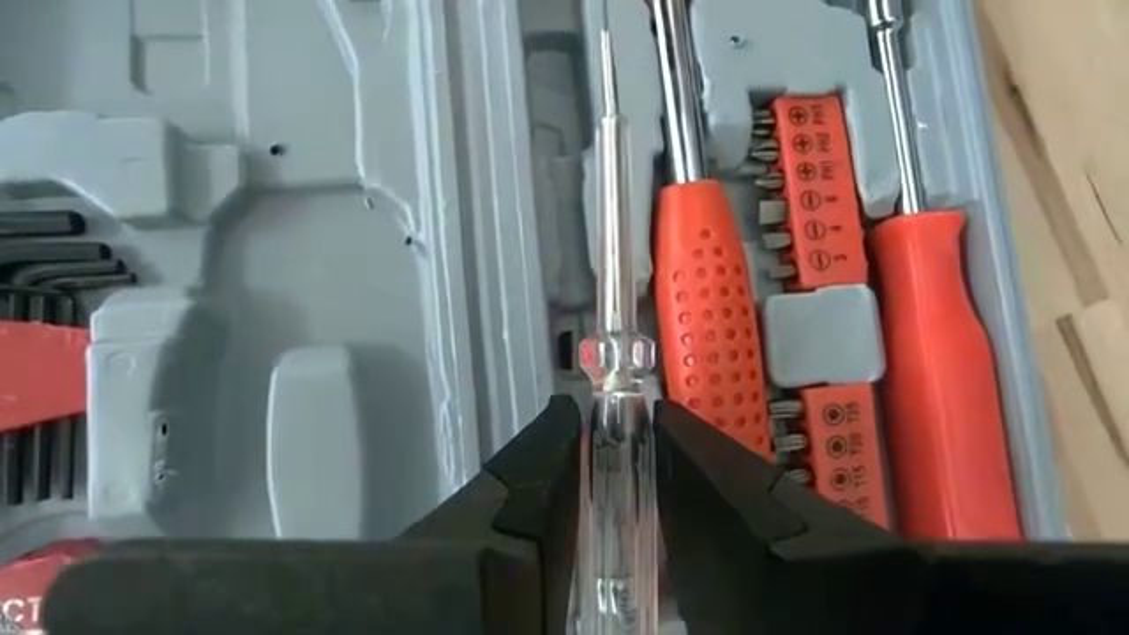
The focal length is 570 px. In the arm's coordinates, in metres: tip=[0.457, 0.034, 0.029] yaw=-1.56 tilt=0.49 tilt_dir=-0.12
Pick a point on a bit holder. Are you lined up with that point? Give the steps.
Bit holder: pixel (815, 194)
Spot straight below the gripper: (622, 422)
Offset right in the image ≈ 0.053 m
Offset up in the image ≈ 0.053 m
Image right, in the arm's axes = (cos(yaw), sin(yaw)) = (cos(-1.56), sin(-1.56)) = (0.011, -1.000)
Image up, in the arm's axes = (-sin(yaw), cos(yaw)) = (1.000, 0.011)
Move = offset right * image right + offset up * image up = 0.053 * (0.011, -1.000) + 0.053 * (1.000, 0.011) = (0.054, -0.052) m
New position = tip + move = (0.457, 0.034) + (0.054, -0.052) = (0.511, -0.018) m
Distance to move = sqrt(0.054^2 + (-0.052)^2) = 0.075 m
Lined up (within 0.02 m)? 0.075 >= 0.02, so no
